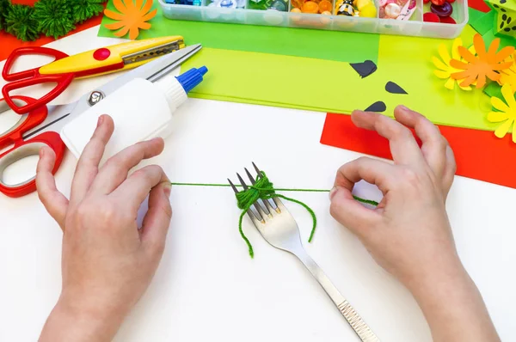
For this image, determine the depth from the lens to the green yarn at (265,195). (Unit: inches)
20
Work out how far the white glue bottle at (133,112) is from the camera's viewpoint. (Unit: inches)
20
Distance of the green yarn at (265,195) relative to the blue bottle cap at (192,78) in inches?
4
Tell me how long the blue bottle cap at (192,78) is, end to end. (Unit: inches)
1
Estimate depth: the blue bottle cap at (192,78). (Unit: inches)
21
